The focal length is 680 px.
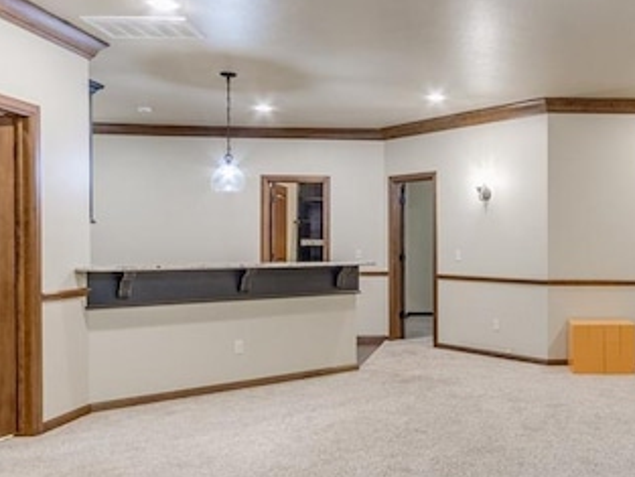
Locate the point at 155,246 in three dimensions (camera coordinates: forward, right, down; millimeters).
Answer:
(8559, -1881, 99)

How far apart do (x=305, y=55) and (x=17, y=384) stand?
2982 millimetres

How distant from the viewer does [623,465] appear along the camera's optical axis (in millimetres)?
3519

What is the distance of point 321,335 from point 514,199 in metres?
2.41

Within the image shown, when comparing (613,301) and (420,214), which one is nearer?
(613,301)

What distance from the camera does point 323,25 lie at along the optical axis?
451 centimetres

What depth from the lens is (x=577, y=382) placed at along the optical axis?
5623mm

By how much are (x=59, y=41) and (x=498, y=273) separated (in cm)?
447

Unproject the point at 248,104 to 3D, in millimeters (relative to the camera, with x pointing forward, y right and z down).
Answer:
(7278, -677, -1393)

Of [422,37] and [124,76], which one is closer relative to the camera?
[422,37]

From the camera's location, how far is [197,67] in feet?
19.2

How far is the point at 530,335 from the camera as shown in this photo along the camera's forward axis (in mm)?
6561

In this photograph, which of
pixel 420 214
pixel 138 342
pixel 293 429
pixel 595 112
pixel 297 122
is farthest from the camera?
pixel 420 214

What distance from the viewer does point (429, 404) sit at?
5071 millimetres

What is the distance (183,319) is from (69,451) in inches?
58.3

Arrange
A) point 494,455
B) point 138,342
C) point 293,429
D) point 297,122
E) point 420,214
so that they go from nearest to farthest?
point 494,455 < point 293,429 < point 138,342 < point 297,122 < point 420,214

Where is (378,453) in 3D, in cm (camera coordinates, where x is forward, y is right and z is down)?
(396, 37, 126)

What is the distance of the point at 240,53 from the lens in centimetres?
532

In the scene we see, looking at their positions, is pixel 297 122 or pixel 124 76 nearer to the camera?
pixel 124 76

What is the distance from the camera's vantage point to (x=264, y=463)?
3.86 meters

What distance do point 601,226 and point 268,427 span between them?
3.80m

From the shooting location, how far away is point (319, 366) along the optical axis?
245 inches

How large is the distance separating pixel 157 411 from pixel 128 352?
0.50 metres
